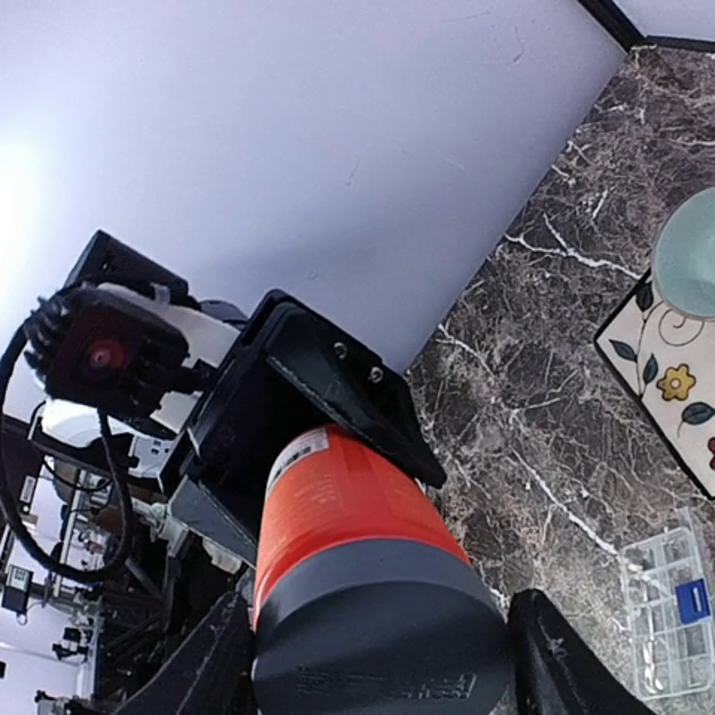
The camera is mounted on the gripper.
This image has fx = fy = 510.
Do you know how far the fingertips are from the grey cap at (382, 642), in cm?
About 1.2 centimetres

